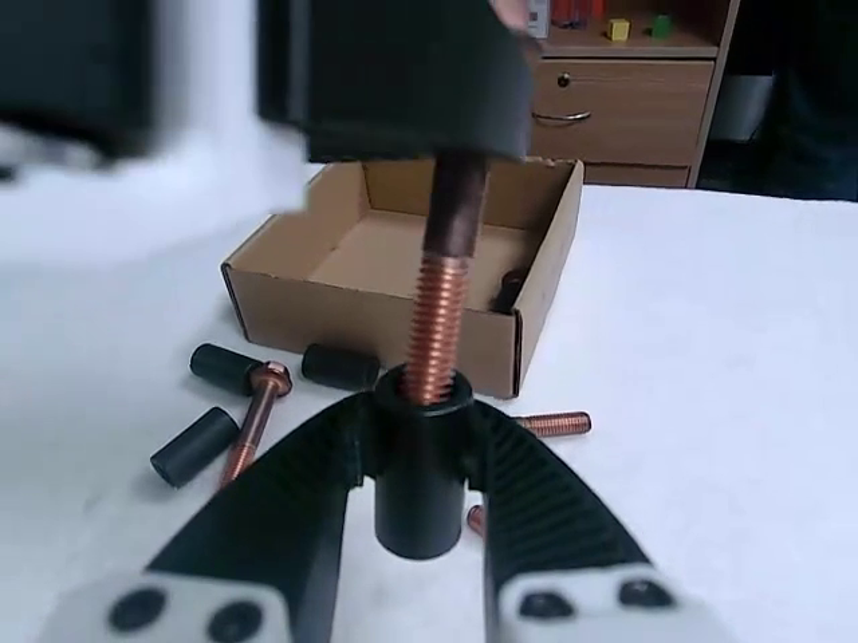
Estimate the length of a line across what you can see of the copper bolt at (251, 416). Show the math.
Physical size ≈ 5.0 cm
Endpoints: (226, 463), (280, 364)
Size in pixels = √((280 − 226)² + (463 − 364)²) = 113 px
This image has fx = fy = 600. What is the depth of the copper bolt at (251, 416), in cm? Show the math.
Depth = focal length × physical size ÷ size in pixels = 600 × 5.0 ÷ 113 = 26.5 cm
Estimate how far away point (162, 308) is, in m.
0.348
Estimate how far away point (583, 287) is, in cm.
35.6
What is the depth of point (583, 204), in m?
0.433
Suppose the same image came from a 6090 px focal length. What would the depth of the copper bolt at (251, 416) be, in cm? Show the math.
Depth = focal length × physical size ÷ size in pixels = 6090 × 5.0 ÷ 113 = 269.5 cm
